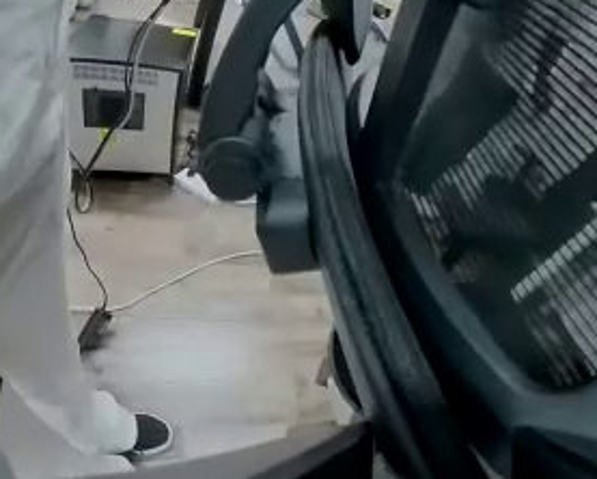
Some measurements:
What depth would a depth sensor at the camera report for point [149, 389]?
90.2 cm.

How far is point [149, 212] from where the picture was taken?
124.3 cm.

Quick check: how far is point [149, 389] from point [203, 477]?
97.9 cm.

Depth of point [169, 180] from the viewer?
132.4 cm.

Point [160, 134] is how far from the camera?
118.0 cm.

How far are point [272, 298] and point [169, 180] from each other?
61.5 cm.

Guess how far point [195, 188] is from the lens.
132.9 cm.

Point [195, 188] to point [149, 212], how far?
18.9 cm.

